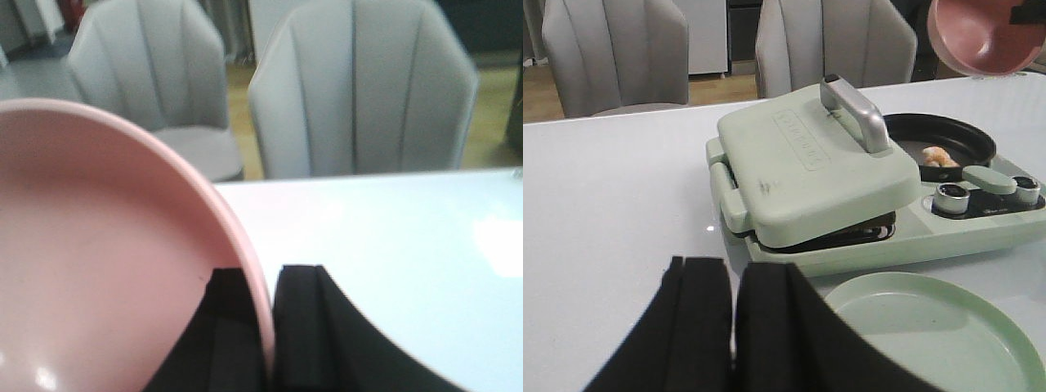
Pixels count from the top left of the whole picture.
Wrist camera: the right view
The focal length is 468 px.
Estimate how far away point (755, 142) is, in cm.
54.0
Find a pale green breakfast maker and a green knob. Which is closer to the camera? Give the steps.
Pale green breakfast maker: pixel (864, 198), depth ≈ 42.5 cm
Green knob: pixel (981, 177), depth ≈ 48.1 cm
Comparison: 42.5 < 48.1
Closer: pale green breakfast maker
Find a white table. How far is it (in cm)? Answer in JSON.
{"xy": [560, 222], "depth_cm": 59.6}
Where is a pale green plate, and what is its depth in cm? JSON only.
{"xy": [931, 342], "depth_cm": 41.5}
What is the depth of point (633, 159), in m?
0.744
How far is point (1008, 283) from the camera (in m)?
0.485
